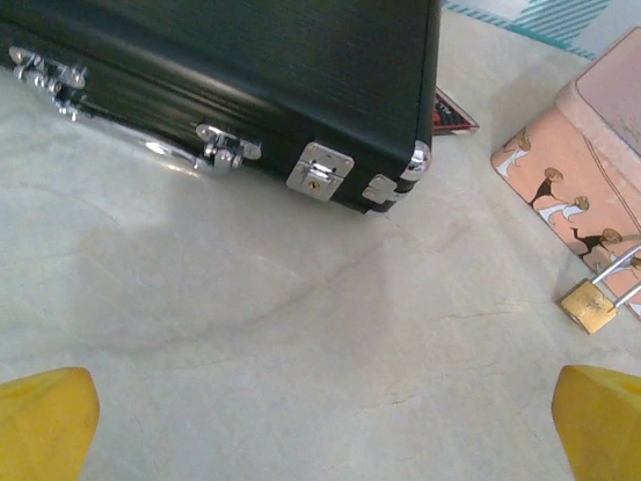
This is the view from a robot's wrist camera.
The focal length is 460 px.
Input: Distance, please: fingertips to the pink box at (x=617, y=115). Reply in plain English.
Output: Approximately 306 mm.
